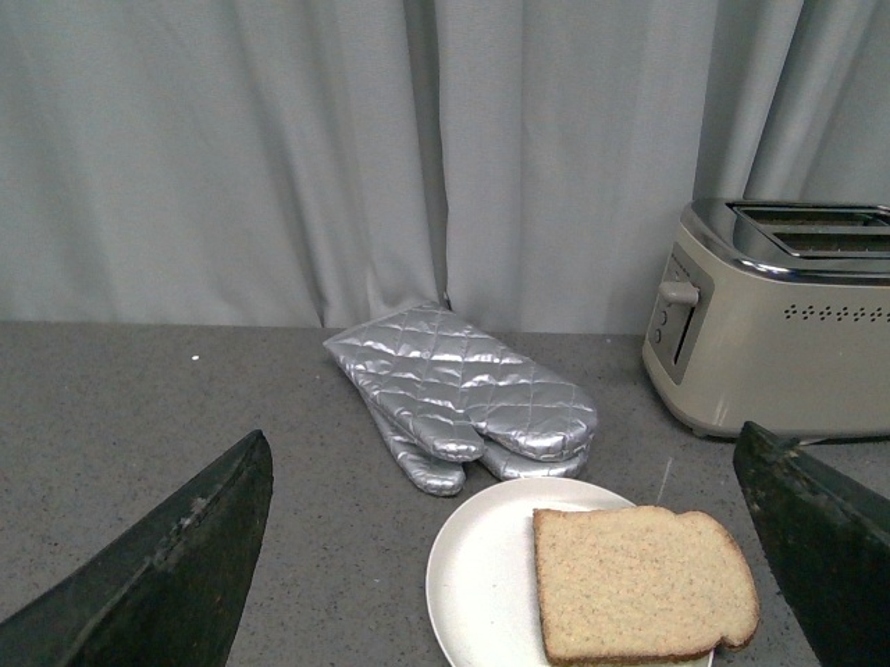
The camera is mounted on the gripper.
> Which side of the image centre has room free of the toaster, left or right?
left
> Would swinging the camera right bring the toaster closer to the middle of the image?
yes
